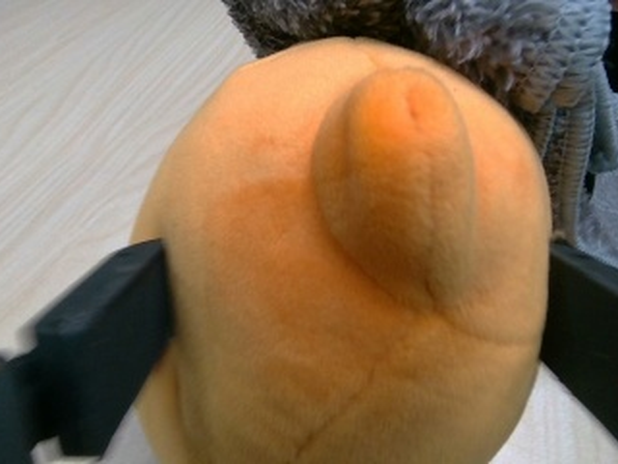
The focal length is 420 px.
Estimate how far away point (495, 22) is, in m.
0.085
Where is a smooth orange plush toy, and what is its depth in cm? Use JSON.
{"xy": [344, 207], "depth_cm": 6.7}
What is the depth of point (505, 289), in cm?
7.1
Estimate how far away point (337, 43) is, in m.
0.083
